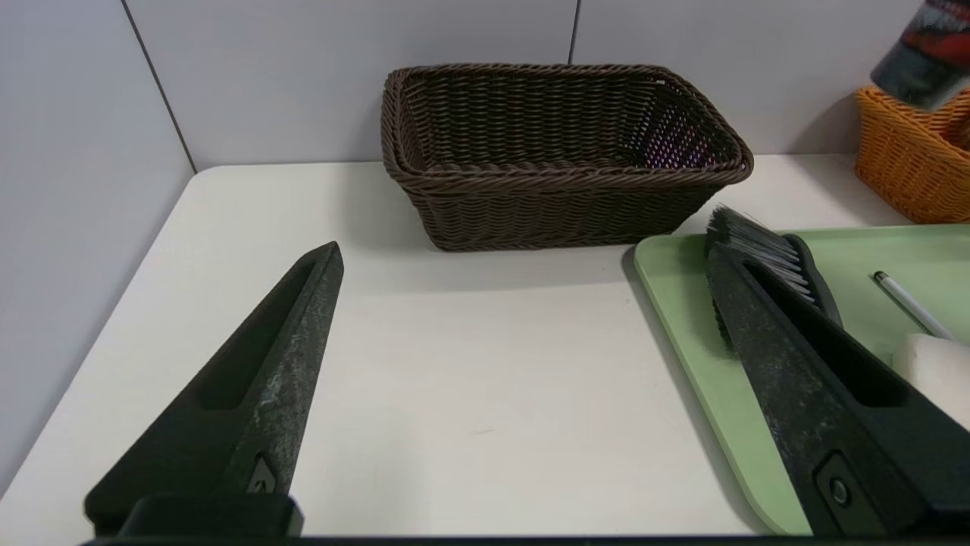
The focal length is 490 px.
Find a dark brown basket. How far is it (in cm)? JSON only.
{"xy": [547, 156], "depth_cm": 54.0}
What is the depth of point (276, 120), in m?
0.51
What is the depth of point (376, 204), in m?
0.49
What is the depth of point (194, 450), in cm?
6.5
